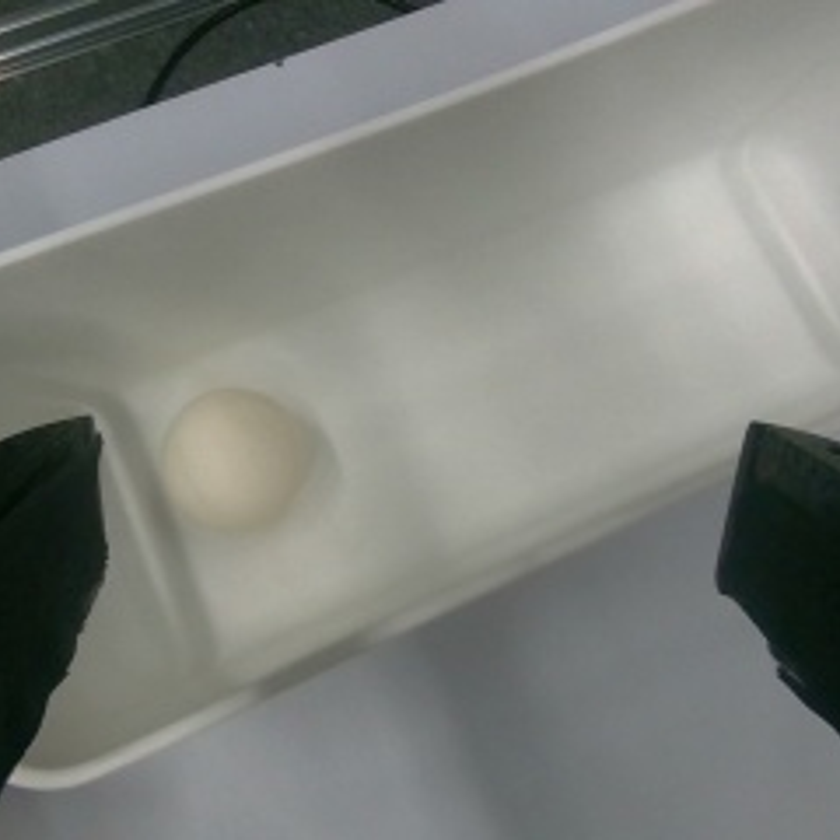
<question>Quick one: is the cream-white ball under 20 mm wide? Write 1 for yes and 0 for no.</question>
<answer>0</answer>
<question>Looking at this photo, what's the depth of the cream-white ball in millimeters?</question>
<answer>Around 239 mm.</answer>
